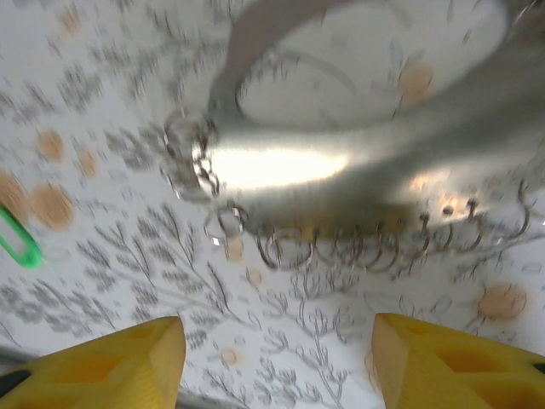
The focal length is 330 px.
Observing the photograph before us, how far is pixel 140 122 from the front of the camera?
0.18 m

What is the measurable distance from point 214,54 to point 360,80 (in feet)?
0.23

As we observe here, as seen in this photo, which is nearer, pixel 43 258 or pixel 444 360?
pixel 444 360

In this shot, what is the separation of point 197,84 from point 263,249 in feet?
0.29

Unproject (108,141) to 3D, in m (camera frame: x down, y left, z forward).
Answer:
(-0.035, 0.093, 0.184)

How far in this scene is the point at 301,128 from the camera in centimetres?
15.5

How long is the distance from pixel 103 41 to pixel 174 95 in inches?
1.93

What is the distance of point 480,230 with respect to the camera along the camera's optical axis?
5.69 inches

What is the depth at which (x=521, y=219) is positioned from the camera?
140mm

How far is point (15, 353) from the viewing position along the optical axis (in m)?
0.24

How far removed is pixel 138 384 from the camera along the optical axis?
0.210 ft

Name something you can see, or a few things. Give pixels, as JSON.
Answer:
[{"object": "keyring", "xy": [203, 164]}, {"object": "little rings", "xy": [341, 247]}]

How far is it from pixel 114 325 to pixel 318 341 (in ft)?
0.43

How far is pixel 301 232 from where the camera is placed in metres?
0.17

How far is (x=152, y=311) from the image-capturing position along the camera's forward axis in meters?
0.20

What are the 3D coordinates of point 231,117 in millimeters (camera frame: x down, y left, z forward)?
(-43, 21, 163)

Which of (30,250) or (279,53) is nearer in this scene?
(279,53)

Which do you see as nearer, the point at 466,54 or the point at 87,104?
the point at 466,54
